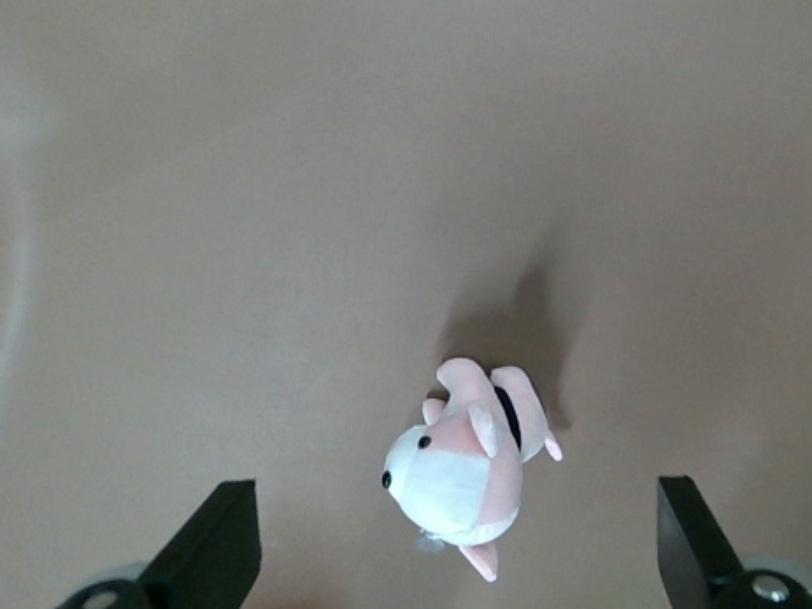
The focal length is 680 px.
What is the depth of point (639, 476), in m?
0.711
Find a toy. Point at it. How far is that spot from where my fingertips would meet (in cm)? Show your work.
Where the fingertips would meet: at (457, 488), depth ≈ 16.4 cm
Toy: at (453, 467), depth ≈ 52.8 cm
Forward = object depth - fingertip depth = 52.8 - 16.4 = 36.4 cm
Right of the fingertips ≈ -2.7 cm
Down from the fingertips ≈ 11.7 cm
Total distance = √(forward² + right² + down²) = √(36.4² + (-2.7)² + 11.7²) = 38.3 cm
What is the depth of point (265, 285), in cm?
62.8
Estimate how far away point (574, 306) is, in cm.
64.3
